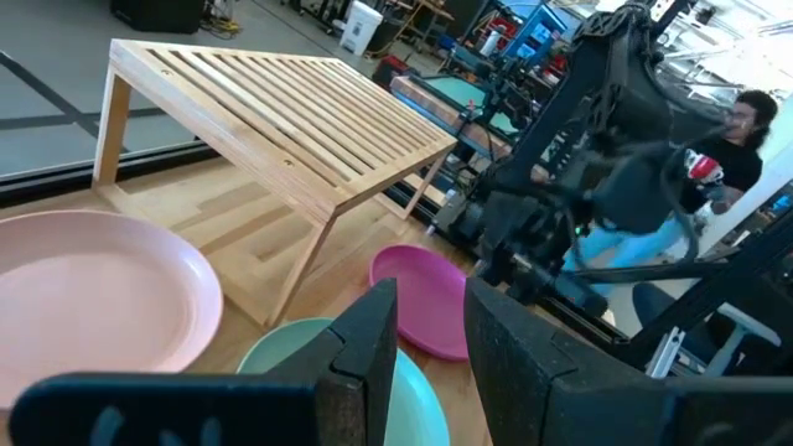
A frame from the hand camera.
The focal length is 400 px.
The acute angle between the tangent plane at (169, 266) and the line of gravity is 47°.
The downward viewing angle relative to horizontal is 28°.
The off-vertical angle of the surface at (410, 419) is 63°.
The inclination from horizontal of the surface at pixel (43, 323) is 1°.
